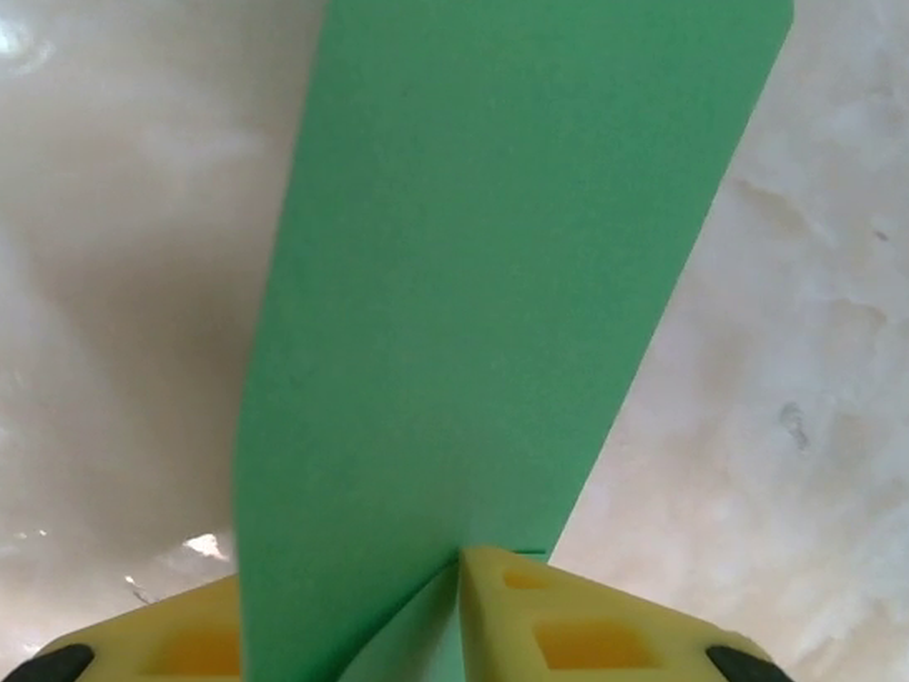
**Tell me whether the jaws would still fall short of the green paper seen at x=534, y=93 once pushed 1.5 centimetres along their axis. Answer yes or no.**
yes

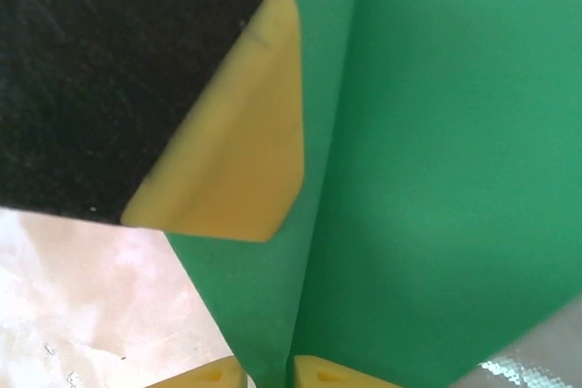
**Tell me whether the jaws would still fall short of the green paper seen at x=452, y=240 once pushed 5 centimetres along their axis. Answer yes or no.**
no

